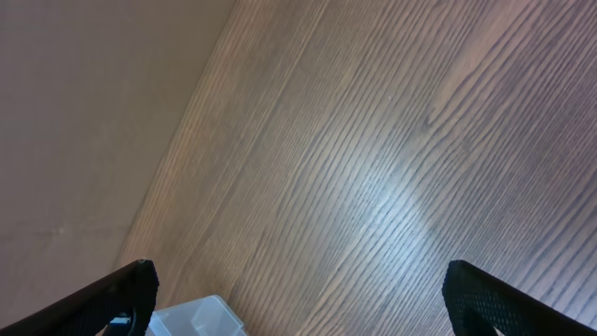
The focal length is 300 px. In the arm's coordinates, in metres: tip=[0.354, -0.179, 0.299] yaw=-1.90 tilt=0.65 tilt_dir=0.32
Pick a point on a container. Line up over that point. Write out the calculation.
Container: at (191, 320)
Spot straight below the gripper: (401, 213)
Gap right in the image ≈ -0.282 m
Gap up in the image ≈ -0.160 m
Image right, in the arm's axes = (cos(yaw), sin(yaw)) = (cos(-1.90), sin(-1.90)) = (-0.323, -0.946)
Image up, in the arm's axes = (-sin(yaw), cos(yaw)) = (0.946, -0.323)
Move = gap right × image right + gap up × image up = -0.282 × (-0.323, -0.946) + (-0.160) × (0.946, -0.323) = (-0.060, 0.318) m
New position = tip + move = (0.354, -0.179) + (-0.060, 0.318) = (0.294, 0.139) m
Distance to move = √((-0.060)² + 0.318²) = 0.324 m
Lined up already (within 0.02 m)? 0.324 ≥ 0.02, so no
